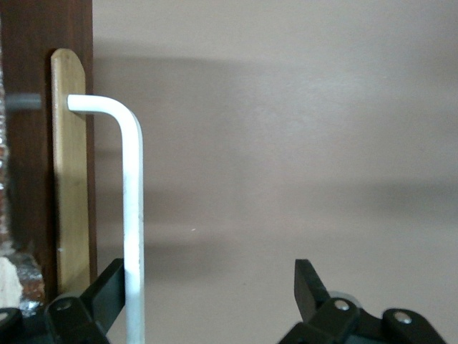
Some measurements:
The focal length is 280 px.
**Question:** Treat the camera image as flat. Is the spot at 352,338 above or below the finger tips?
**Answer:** The spot at 352,338 appears below the finger tips in the camera image.

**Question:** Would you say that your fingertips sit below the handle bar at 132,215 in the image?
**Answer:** Yes.

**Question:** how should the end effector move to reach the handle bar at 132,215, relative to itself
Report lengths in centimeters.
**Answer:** The move is 3.5 centimeters left, 4.7 centimeters up and 3.2 centimeters back.

